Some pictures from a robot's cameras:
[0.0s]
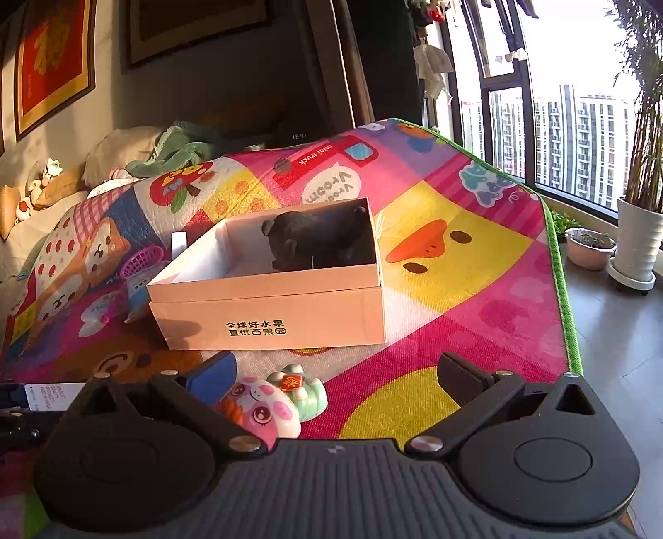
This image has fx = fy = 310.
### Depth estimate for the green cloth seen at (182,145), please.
Around 89.6 cm.

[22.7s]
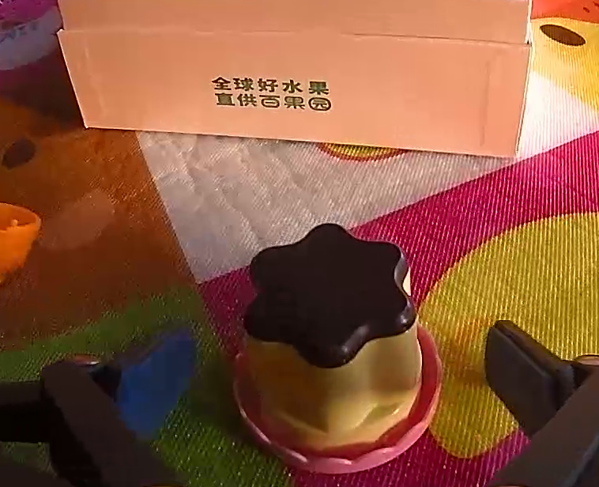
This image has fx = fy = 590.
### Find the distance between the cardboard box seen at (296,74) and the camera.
Around 22.2 cm.

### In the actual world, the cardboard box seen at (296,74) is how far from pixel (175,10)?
Around 5.5 cm.

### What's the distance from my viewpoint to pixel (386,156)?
Around 23.6 cm.

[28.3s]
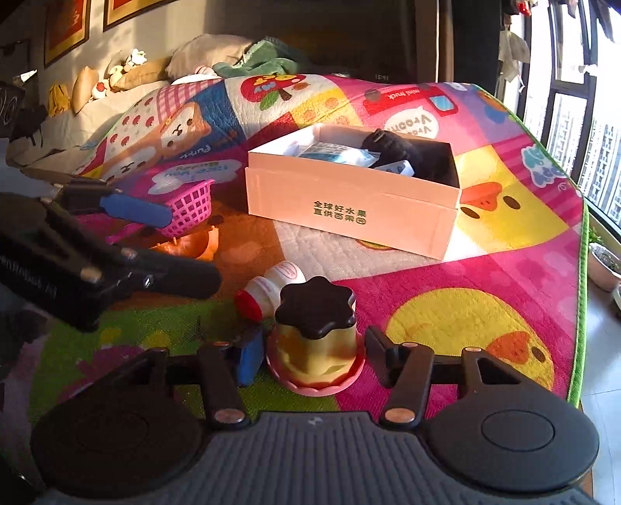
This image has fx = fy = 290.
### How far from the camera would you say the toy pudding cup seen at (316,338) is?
Around 10.9 cm.

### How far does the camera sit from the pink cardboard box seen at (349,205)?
Around 24.7 cm.

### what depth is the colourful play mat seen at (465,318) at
Around 18.8 cm.

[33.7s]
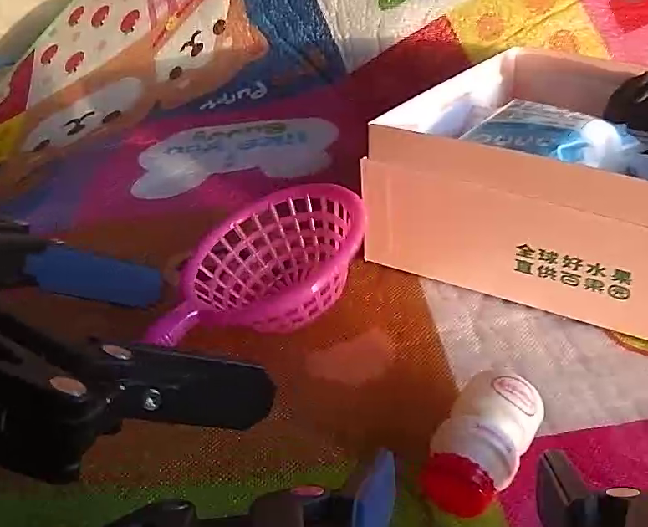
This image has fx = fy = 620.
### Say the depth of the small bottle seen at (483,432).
Around 15.3 cm.

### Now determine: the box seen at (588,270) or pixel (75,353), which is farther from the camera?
The box seen at (588,270).

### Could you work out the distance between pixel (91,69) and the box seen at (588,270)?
Around 64.1 cm.

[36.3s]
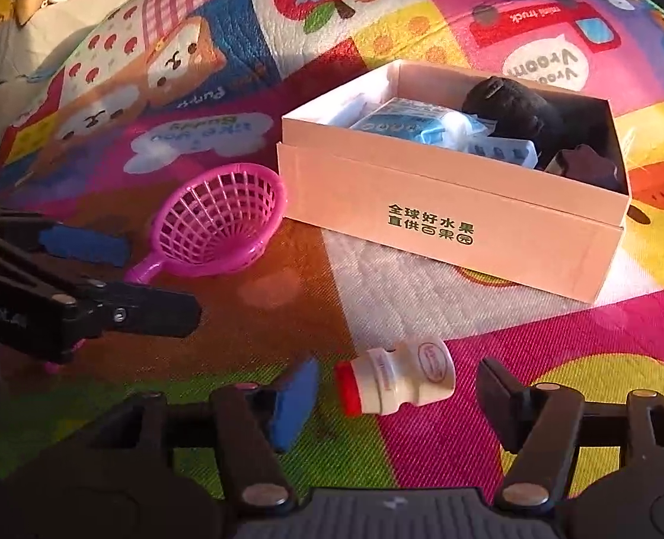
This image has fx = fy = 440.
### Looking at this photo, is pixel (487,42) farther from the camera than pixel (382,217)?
Yep.

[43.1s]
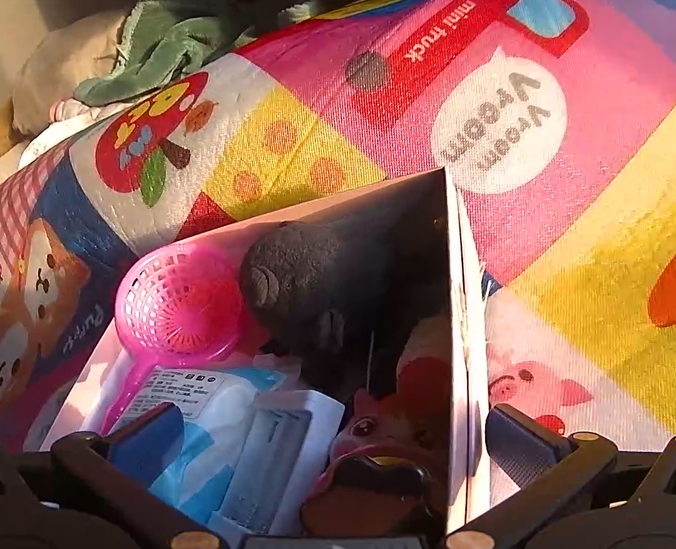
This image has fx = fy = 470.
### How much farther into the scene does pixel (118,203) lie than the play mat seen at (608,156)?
Around 14.3 cm.

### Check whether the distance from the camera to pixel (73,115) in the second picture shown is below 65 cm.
Yep.

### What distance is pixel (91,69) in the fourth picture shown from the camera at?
Around 68.4 cm.

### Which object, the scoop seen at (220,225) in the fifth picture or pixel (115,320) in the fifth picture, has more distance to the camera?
The scoop seen at (220,225) in the fifth picture.

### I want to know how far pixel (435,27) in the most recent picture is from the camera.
Around 26.4 cm.

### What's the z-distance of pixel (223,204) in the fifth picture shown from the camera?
Around 25.1 cm.

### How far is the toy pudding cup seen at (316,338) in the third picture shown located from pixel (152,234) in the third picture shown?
Around 23.8 cm.

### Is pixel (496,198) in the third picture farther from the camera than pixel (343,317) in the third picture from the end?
Yep.

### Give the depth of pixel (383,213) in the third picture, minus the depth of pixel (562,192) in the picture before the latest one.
5.0 cm.

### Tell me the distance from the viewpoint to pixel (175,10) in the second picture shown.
Around 21.5 cm.

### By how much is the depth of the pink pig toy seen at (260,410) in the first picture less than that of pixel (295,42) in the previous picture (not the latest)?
32.1 cm.

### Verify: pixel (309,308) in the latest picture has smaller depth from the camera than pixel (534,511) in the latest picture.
Nope.

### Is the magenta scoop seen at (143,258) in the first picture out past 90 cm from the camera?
Nope.

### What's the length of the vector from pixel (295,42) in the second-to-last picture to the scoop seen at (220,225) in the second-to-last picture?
Around 32.6 cm.

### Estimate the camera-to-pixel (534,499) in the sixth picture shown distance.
Around 6.5 cm.

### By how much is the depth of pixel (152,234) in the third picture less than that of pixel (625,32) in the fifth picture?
8.6 cm.

